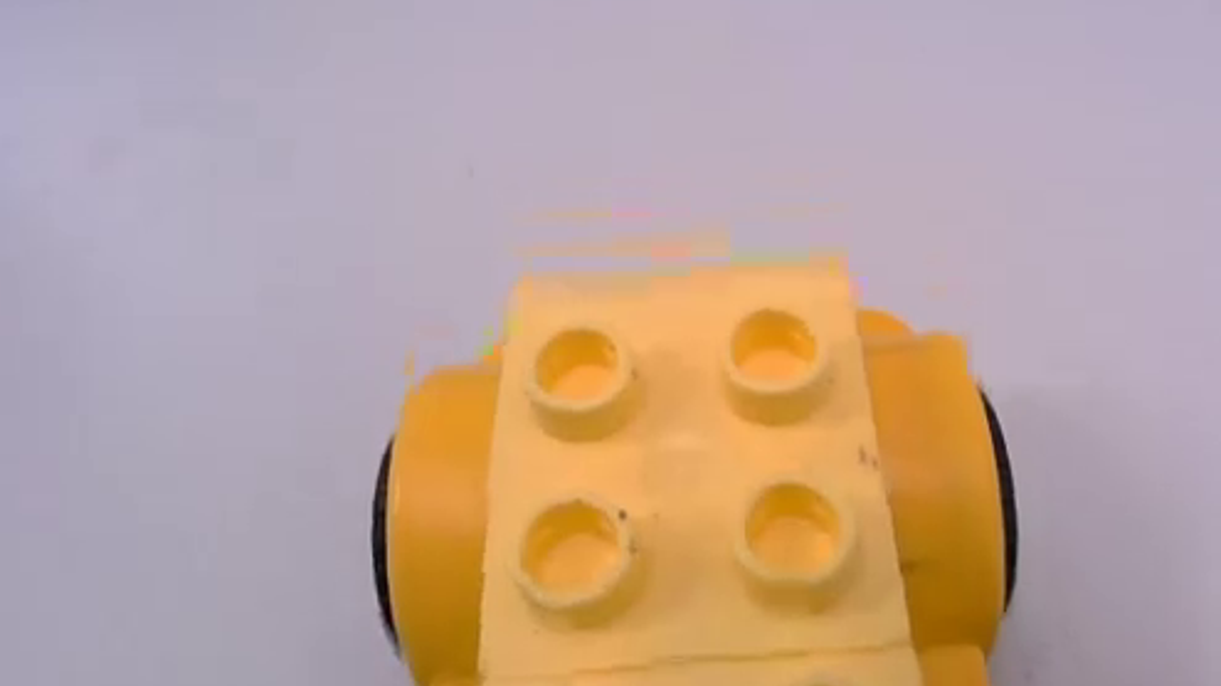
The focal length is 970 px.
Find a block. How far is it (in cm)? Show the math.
Position in the image: (689, 507)
Opposite edges: (490, 480), (877, 457)
Size in pixels = √((877 − 490)² + (480 − 457)²) = 388 px
True size ≈ 3.1 cm
Depth = focal length × true size ÷ size in pixels = 970 × 3.1 ÷ 388 = 7.8 cm
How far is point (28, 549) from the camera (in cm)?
12.0
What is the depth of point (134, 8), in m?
0.184
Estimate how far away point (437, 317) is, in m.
0.138
